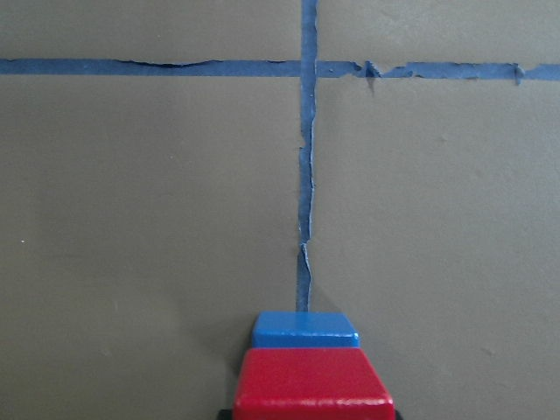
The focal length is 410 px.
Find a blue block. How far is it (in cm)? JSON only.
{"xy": [305, 330], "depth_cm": 19.4}
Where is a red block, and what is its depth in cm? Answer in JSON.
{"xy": [313, 383], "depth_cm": 14.5}
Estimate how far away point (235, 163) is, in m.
0.242
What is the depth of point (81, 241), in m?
0.241
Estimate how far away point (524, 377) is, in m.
0.234
